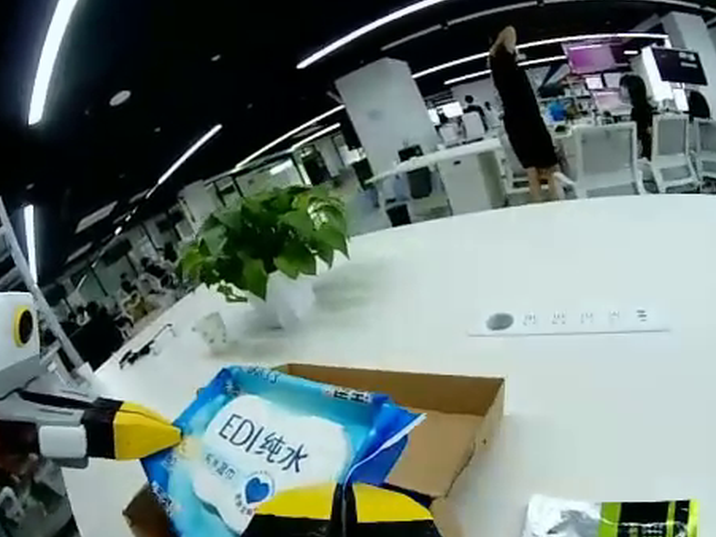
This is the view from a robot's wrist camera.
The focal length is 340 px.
1. Tell me how far into the scene the spot at pixel 486,197 sits, measured from the camera.
(A) 2.88 metres (B) 4.56 metres
(A)
2. Tell me how far into the scene the spot at pixel 213,175 sits, measured from the camera.
(A) 1.30 metres (B) 5.52 metres (C) 0.63 metres (D) 2.68 metres
(B)
3. Tell me how far into the scene the spot at pixel 586,189 sits, measured from the camera.
(A) 1.60 metres (B) 1.07 metres
(A)
4. Tell me how far into the scene the spot at pixel 481,185 sits, measured from the camera.
(A) 13.12 metres (B) 2.84 metres (C) 6.10 metres
(B)
5. Tell me how far into the scene the spot at pixel 240,204 sits, measured from the camera.
(A) 1.24 metres (B) 0.28 metres (C) 0.59 metres (D) 2.59 metres
(C)
6. Tell me how far into the scene the spot at pixel 367,145 sits, measured from the camera.
(A) 5.45 metres (B) 16.41 metres (C) 28.48 metres (D) 9.46 metres
(A)
